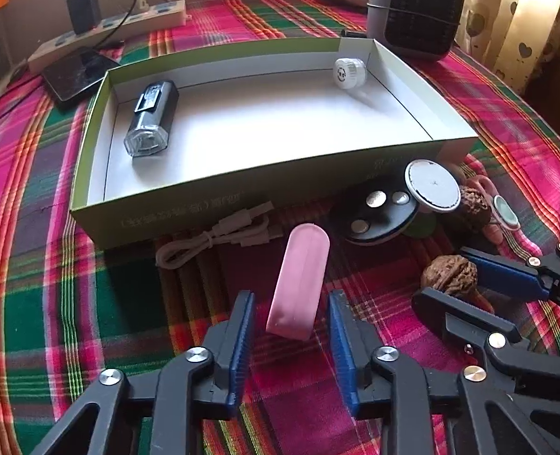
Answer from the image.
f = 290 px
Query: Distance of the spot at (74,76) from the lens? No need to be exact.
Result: 23 centimetres
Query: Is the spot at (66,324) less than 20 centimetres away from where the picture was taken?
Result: Yes
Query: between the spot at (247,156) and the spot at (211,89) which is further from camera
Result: The spot at (211,89)
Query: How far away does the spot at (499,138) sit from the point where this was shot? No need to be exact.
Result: 22 centimetres
